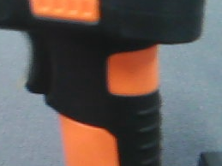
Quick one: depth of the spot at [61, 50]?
approximately 15.8 cm
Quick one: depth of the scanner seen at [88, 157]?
approximately 18.6 cm
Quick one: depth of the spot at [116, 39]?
approximately 14.6 cm
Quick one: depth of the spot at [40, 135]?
approximately 31.8 cm
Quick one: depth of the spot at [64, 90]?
approximately 16.9 cm
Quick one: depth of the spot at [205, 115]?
approximately 32.6 cm
